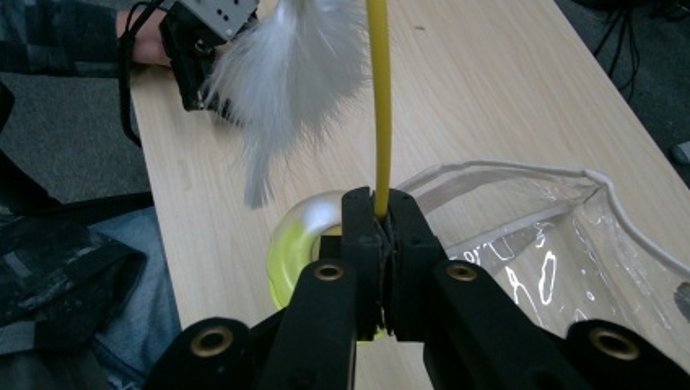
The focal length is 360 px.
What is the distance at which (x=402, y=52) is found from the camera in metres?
0.468

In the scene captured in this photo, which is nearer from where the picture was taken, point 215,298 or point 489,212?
point 215,298

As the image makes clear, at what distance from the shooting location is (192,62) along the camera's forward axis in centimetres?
35.0

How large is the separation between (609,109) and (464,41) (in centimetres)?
21.1

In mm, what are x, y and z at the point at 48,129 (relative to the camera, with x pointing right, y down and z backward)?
(-877, -194, -1038)

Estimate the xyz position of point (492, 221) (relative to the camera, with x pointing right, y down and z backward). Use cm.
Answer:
(16.7, 3.1, -39.8)

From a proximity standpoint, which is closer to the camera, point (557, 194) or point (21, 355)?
point (21, 355)

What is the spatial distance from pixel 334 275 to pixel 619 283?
0.443 metres

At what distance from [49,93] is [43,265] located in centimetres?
105.0

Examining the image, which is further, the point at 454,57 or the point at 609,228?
the point at 454,57

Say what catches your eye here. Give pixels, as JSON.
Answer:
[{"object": "thin yellow wand", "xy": [378, 98]}, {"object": "clear plastic bag", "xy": [554, 244]}, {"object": "grey-white feather", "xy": [285, 80]}]

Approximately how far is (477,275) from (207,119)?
40.1 centimetres

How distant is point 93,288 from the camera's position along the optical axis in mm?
330

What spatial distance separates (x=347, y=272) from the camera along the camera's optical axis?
0.240 ft

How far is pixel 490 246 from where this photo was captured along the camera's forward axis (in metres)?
0.388

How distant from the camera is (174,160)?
0.391 metres

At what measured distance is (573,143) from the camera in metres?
0.442

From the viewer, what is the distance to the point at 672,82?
4.265 feet
